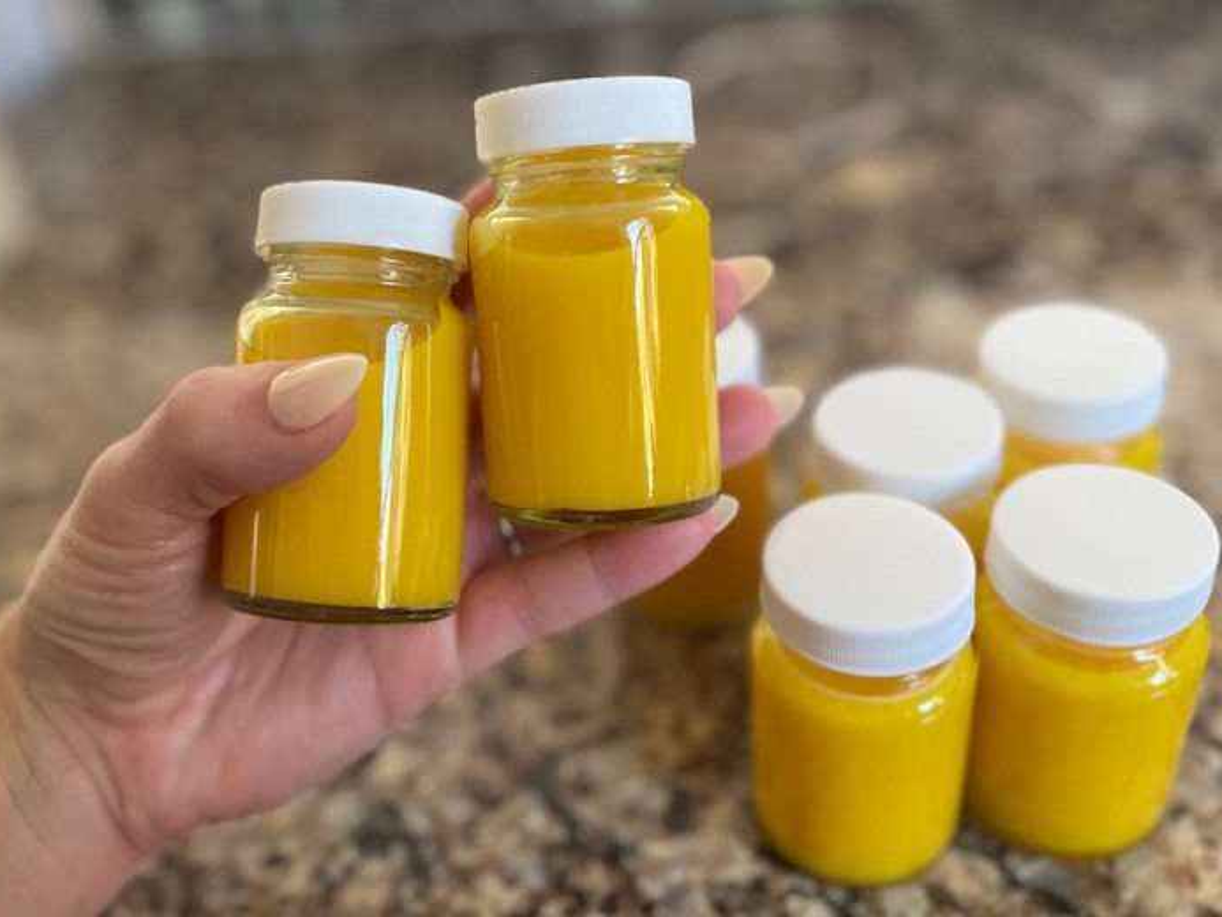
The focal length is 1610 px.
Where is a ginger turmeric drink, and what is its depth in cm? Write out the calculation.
Location: (593, 305)
Opposite edges: (582, 80), (603, 528)
Size in pixels = sqrt((603 - 582)^2 + (528 - 80)^2) = 448 px
Real size ≈ 7.7 cm
Distance = focal length * real size / size in pixels = 1610 * 7.7 / 448 = 27.7 cm
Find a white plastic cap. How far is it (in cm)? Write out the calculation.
Location: (1102, 554)
Opposite edges: (990, 533), (1214, 575)
Size in pixels = sqrt((1214 - 990)^2 + (575 - 533)^2) = 228 px
Real size ≈ 4.2 cm
Distance = focal length * real size / size in pixels = 1610 * 4.2 / 228 = 29.7 cm
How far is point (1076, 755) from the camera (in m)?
0.303
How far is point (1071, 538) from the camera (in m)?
0.300
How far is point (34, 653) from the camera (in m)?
0.312
